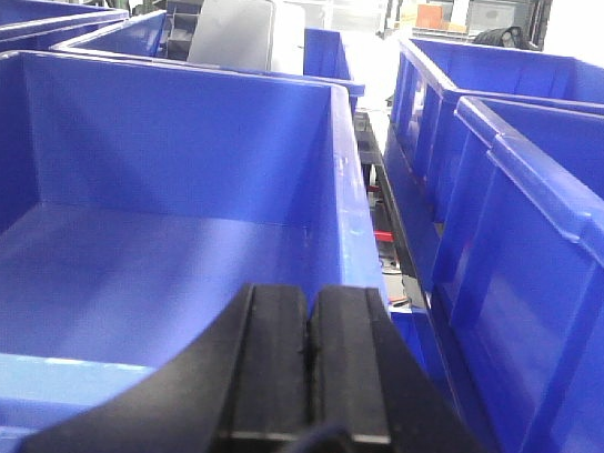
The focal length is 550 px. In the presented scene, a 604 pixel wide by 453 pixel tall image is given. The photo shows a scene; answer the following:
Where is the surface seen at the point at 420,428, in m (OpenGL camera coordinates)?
(0.016, -0.027, -0.075)

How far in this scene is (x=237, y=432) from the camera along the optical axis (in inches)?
2.97

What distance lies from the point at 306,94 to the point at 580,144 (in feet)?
0.86

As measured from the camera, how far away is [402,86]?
1188 millimetres

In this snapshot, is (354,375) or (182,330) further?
(182,330)

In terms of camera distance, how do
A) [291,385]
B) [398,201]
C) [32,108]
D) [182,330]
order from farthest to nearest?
1. [398,201]
2. [32,108]
3. [182,330]
4. [291,385]

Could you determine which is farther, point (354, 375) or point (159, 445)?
point (354, 375)

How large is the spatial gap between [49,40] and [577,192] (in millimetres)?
806

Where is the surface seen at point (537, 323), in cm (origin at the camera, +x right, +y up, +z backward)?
(14.0, -5.7, -33.1)

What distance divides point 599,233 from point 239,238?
1.223 ft

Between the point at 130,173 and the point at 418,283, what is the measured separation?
326mm

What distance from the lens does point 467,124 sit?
510 mm

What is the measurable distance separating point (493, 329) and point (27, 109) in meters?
0.53

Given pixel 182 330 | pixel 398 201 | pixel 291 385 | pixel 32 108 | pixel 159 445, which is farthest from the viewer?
pixel 398 201

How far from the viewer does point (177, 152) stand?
22.40 inches

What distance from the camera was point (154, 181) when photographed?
58.1 cm

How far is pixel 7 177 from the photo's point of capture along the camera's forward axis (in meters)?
0.52

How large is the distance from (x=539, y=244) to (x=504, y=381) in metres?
0.10

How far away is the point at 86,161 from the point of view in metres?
0.57

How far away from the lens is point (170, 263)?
530mm

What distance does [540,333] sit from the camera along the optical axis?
32.5cm

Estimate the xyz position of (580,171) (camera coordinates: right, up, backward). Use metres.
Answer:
(0.262, 0.052, -0.521)

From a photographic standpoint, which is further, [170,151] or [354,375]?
[170,151]
